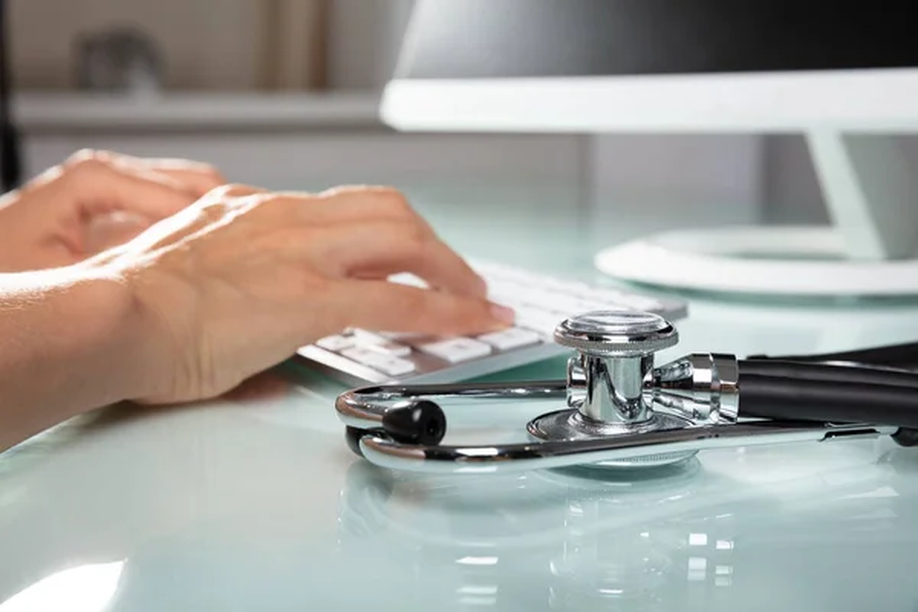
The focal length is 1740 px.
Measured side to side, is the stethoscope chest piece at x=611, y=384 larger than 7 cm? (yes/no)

no

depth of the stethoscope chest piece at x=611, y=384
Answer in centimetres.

43.5 cm, roughly.

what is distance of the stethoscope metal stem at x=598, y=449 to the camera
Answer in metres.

Maybe 0.415 m.

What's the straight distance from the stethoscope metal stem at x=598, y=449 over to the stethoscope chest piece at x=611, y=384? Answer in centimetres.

approx 2.5 cm

